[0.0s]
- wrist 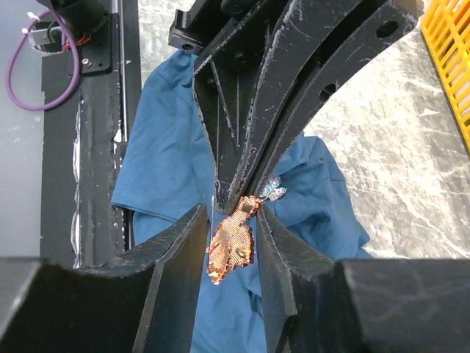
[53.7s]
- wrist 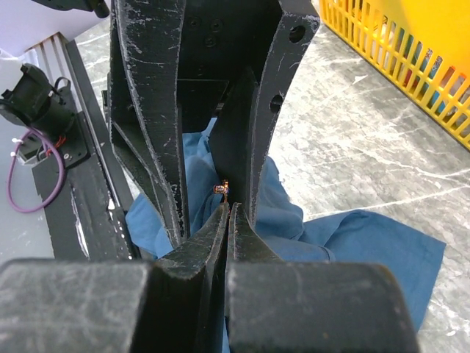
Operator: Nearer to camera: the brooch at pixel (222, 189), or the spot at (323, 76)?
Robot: Closer: the brooch at pixel (222, 189)
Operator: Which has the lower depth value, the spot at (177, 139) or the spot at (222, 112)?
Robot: The spot at (177, 139) is closer.
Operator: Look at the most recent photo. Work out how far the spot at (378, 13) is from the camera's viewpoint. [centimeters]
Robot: Depth: 38.1 centimetres.
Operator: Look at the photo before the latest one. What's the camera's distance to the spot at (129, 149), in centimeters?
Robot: I'd estimate 40.9 centimetres.
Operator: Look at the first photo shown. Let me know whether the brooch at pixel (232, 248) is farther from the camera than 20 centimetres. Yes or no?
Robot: no
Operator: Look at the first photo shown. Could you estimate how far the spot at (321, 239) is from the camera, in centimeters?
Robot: Looks like 34.6 centimetres.
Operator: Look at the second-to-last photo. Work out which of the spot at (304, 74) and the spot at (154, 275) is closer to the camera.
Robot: The spot at (154, 275) is closer.
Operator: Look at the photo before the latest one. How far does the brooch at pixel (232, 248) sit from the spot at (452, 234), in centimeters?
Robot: Close to 36.3 centimetres.
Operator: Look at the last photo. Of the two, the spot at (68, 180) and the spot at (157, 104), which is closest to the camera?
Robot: The spot at (157, 104) is closest.
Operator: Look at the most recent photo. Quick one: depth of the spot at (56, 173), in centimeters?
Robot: Roughly 52.0 centimetres from the viewpoint.
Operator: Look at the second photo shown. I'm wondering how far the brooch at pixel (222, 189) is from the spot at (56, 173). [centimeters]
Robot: Approximately 47.5 centimetres.
